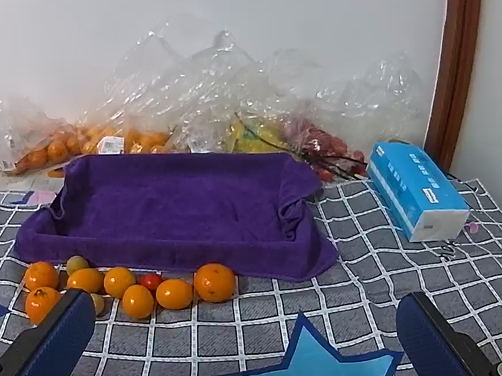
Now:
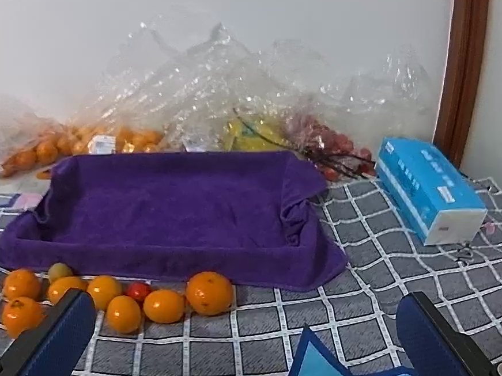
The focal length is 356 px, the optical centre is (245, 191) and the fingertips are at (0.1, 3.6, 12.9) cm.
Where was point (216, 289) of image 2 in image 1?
[220, 279]
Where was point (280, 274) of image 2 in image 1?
[278, 266]
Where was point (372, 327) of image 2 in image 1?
[359, 314]
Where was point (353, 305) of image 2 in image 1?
[342, 294]
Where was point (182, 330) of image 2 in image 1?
[190, 315]
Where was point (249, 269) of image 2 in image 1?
[250, 261]
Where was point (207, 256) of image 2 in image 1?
[212, 249]
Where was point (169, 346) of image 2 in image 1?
[179, 329]
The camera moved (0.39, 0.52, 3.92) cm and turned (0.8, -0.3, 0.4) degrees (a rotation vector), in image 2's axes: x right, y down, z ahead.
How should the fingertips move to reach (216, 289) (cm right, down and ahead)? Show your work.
In image 1: (220, 279)
Lens distortion: small
With the camera's turn undone = (220, 279) rotated by (-0.8, 0.3, -0.4) degrees = (222, 284)
Disparity in x = 222 - 216 = 6 px, too small to triangulate
Estimated depth ~ 30.6 cm
Right of the camera ~ -2.6 cm
Down from the camera ~ 8.7 cm
From the fingertips = (right, down, depth) - fingertips = (-2.6, 8.7, 30.6) - (0.1, 3.6, 12.9) = (-2.7, 5.1, 17.7) cm
Between the fingers? no
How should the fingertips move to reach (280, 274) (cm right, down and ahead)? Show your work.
In image 1: (278, 266)
Lens distortion: small
With the camera's turn undone = (278, 266) rotated by (-0.8, 0.3, -0.4) degrees = (281, 271)
Disparity in y = 271 - 274 = -3 px, too small to triangulate
Estimated depth ~ 33.6 cm
Right of the camera ~ 3.4 cm
Down from the camera ~ 8.0 cm
From the fingertips = (right, down, depth) - fingertips = (3.4, 8.0, 33.6) - (0.1, 3.6, 12.9) = (3.3, 4.4, 20.7) cm
Between the fingers? no
